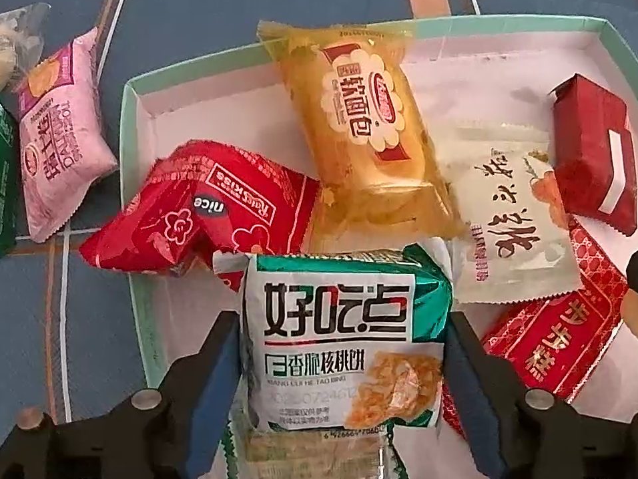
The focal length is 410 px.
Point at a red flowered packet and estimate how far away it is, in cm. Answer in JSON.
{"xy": [209, 198], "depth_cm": 13.1}
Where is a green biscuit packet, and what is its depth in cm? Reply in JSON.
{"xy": [342, 336], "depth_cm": 10.7}
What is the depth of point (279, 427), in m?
0.104
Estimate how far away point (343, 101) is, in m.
0.145
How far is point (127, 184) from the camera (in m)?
0.155
